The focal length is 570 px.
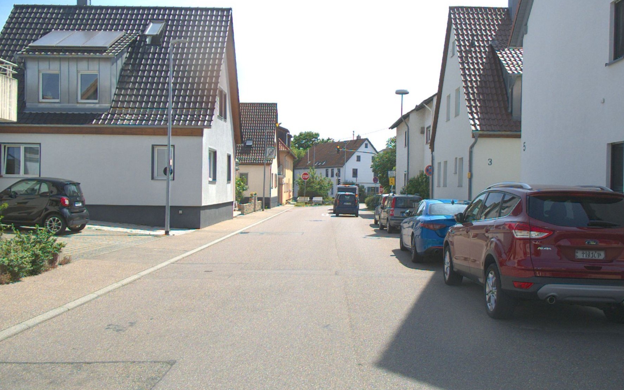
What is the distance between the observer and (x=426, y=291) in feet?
29.8

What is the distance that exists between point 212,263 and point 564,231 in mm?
8162

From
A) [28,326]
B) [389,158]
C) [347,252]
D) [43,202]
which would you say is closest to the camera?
[28,326]

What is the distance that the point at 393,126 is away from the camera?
44.2 metres

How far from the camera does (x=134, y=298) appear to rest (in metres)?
8.48

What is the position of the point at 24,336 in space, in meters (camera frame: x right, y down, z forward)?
(-3.12, 1.47, 6.21)

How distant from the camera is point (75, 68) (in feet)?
76.6

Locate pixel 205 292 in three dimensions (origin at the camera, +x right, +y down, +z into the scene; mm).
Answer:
(-1662, 1456, 8897)

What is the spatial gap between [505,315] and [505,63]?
1759 centimetres

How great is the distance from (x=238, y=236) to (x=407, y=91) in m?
43.7

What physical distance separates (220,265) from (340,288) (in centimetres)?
393

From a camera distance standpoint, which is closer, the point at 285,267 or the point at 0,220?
the point at 0,220

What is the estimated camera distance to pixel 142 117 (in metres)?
23.1

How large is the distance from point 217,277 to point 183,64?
640 inches

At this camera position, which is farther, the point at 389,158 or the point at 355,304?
the point at 389,158

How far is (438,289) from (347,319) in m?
2.84

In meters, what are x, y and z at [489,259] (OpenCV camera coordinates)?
(2.26, 0.79, 7.19)

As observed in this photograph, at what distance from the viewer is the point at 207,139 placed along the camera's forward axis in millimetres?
23589

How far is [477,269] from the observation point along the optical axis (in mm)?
8257

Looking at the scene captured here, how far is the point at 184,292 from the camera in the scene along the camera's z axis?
8882 mm

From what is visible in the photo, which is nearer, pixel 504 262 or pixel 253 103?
pixel 504 262

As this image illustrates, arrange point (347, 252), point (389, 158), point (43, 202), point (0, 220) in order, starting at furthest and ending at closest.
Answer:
point (389, 158)
point (43, 202)
point (347, 252)
point (0, 220)

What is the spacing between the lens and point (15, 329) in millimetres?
6395
